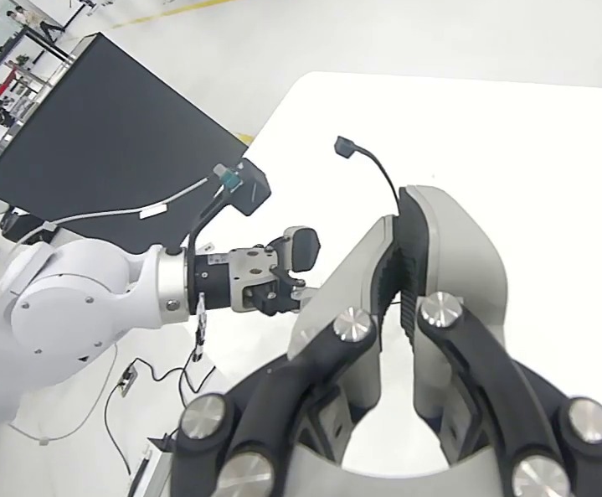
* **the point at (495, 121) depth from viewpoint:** 0.519 metres.
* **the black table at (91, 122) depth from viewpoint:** 1.805 metres.
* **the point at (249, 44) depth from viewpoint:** 3.549 metres.
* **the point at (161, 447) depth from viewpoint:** 1.737 metres.
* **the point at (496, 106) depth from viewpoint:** 0.530 metres.
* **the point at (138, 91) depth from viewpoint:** 1.864 metres.
